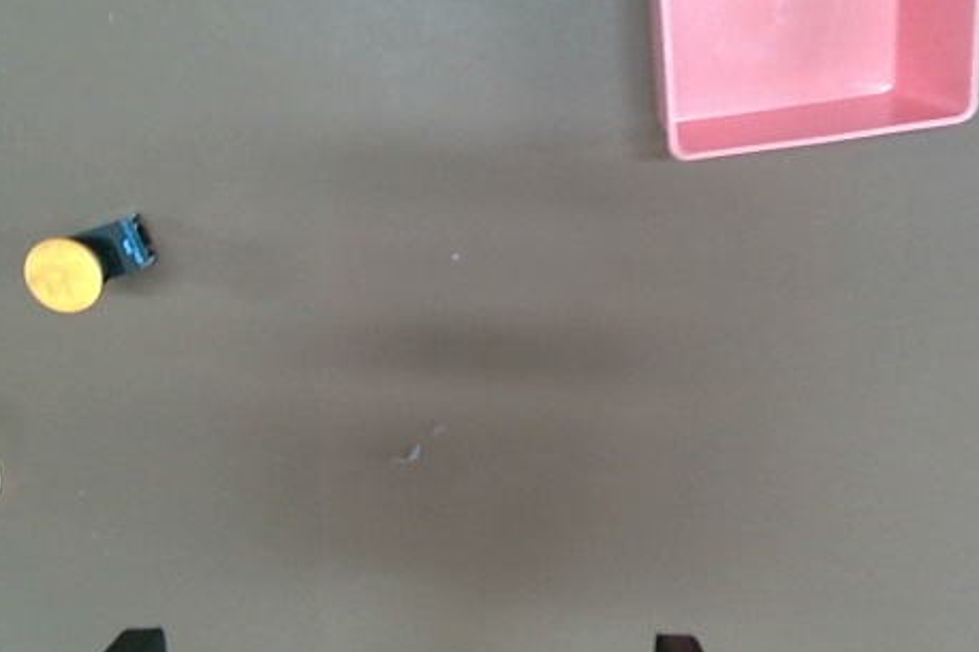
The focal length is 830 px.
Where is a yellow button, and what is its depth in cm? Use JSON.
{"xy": [67, 281], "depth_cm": 42.3}
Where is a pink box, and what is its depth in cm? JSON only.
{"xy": [821, 13], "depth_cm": 43.7}
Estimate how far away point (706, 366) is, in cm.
51.4
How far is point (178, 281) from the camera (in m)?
0.503
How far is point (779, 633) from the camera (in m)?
0.585
